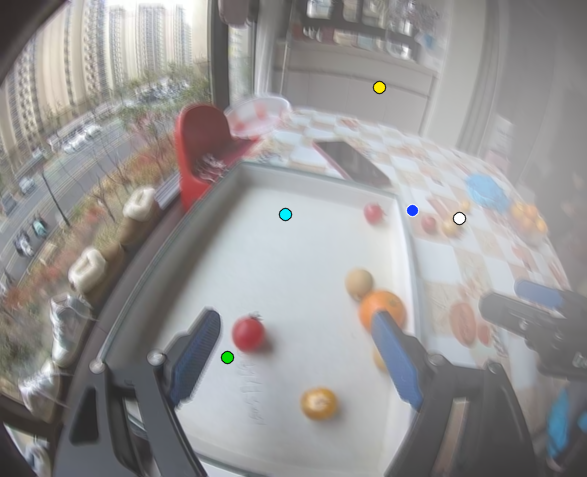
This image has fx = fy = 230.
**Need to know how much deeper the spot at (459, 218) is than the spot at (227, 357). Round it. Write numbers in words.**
Five inches

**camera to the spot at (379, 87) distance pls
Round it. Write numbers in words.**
Forty-six inches

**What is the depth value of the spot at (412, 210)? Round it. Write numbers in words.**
Eleven inches

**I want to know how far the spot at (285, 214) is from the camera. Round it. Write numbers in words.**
Ten inches

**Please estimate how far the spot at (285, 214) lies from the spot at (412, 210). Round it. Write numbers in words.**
Seven inches

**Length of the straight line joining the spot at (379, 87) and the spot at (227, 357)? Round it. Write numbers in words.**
Sixty-seven inches

